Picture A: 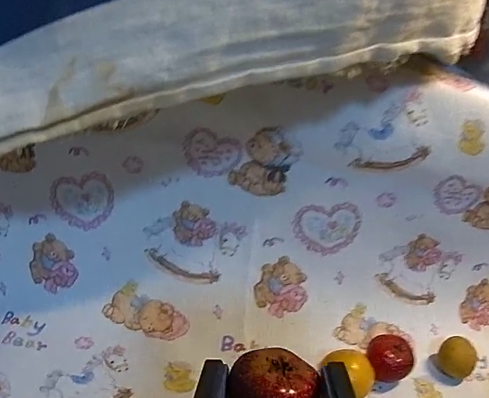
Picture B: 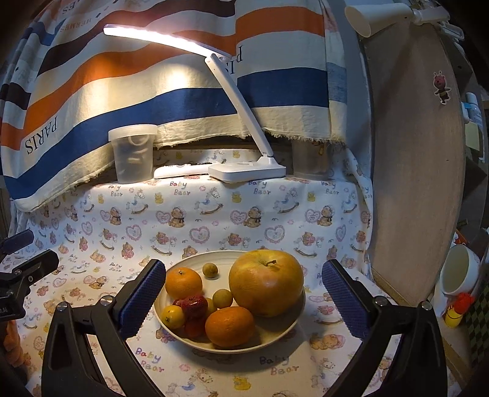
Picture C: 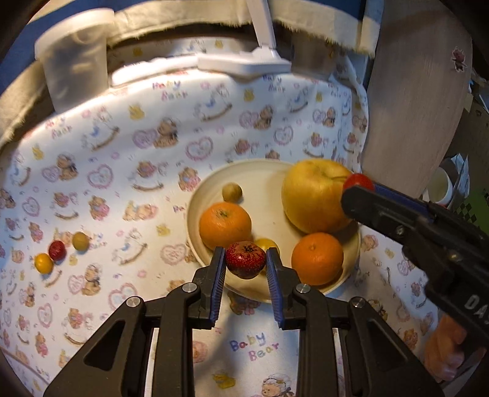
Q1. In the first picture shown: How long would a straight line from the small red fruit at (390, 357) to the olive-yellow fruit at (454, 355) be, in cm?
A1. 4.2

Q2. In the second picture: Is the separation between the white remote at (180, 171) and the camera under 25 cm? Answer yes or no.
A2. no

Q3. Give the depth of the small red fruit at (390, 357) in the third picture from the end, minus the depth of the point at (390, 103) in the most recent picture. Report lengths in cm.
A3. -3.9

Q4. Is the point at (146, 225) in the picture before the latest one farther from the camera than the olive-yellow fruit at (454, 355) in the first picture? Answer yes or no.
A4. yes

